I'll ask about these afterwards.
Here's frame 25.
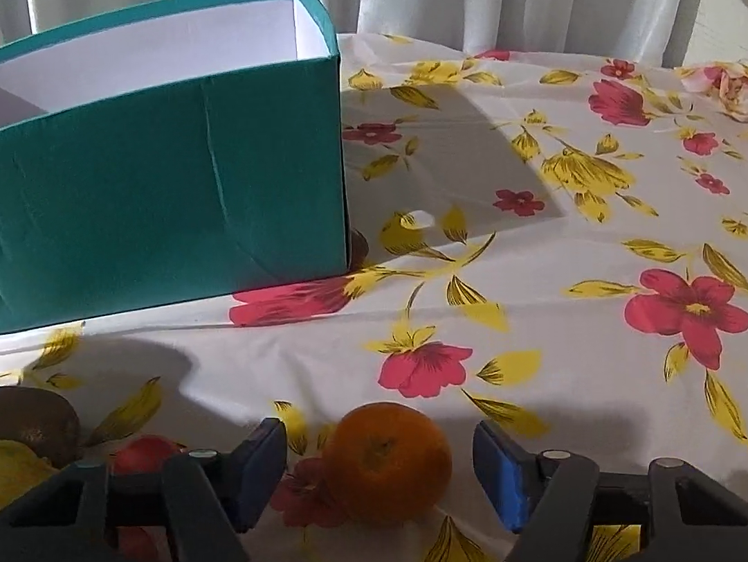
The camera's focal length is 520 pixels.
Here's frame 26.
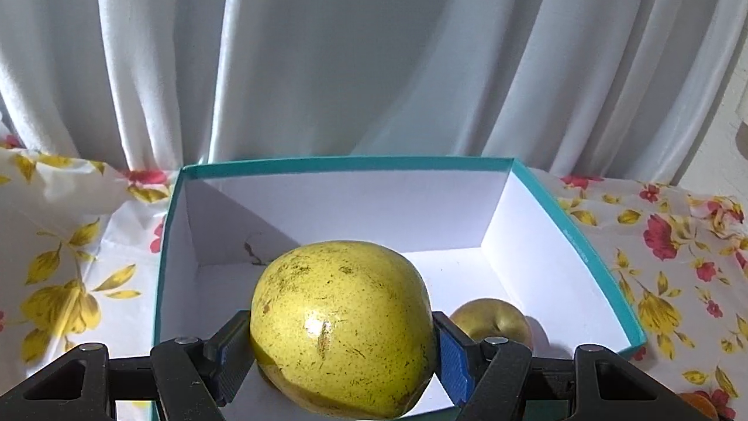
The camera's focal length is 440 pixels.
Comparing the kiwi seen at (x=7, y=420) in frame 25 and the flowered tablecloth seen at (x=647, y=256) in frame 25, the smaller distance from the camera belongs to the kiwi.
